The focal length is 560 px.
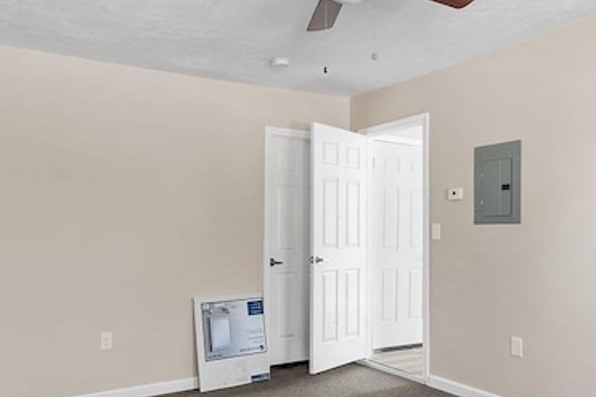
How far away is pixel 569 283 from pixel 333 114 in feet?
8.53

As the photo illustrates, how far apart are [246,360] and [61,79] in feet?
8.06

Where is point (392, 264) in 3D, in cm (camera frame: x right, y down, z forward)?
(93, 65, 550)

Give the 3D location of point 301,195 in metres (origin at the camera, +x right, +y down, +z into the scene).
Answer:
(0.03, -0.02, 4.96)

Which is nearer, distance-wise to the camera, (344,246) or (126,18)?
(126,18)

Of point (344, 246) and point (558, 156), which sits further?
point (344, 246)

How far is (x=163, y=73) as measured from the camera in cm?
430

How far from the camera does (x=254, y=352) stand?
4.46 meters

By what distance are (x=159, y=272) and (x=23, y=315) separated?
3.11ft

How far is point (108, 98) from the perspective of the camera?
4.07 m

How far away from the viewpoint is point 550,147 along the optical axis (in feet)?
11.4

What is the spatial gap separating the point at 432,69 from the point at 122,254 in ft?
8.75

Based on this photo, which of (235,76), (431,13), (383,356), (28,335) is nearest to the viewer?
(431,13)

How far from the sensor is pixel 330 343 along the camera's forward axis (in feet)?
15.3

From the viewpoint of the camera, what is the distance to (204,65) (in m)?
4.12

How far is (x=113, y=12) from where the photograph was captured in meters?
3.13

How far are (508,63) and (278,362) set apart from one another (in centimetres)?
299

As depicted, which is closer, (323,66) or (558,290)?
(558,290)

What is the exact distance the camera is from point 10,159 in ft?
12.2

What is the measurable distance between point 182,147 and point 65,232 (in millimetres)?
1058

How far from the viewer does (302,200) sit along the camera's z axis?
498 cm

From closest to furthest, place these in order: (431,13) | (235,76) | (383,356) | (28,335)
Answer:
(431,13)
(28,335)
(235,76)
(383,356)

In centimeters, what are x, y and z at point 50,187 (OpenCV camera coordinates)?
(-166, -7, 383)
